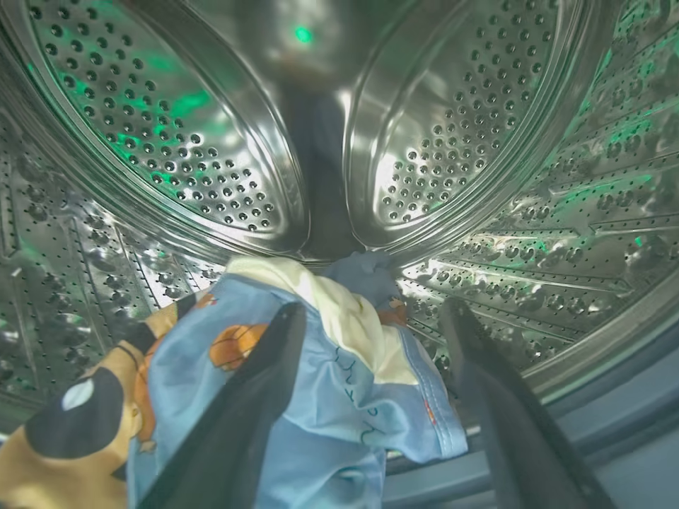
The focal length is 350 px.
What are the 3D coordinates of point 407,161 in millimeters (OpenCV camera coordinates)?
(74, -100, 372)

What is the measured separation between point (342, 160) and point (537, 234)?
0.205 m

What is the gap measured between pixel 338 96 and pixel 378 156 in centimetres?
7.1

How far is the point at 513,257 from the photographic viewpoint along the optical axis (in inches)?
12.18

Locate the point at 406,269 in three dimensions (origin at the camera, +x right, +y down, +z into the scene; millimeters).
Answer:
(78, 18, 398)

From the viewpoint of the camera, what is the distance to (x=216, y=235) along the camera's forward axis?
0.385 meters

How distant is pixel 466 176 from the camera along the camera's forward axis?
364mm

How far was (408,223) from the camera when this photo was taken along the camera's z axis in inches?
15.95

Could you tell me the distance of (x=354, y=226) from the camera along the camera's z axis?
409 millimetres

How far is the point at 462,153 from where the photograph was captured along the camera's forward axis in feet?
1.156

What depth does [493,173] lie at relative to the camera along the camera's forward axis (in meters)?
0.349

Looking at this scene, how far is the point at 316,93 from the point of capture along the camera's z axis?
0.333m

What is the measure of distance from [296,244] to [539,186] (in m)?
0.269

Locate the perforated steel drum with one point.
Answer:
(143, 141)

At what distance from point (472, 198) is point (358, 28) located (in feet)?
0.653
